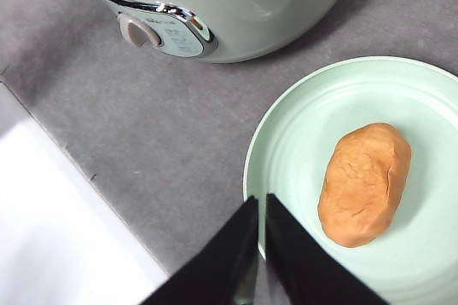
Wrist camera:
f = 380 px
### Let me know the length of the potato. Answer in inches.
4

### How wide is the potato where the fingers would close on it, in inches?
2

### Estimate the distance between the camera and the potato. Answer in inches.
10

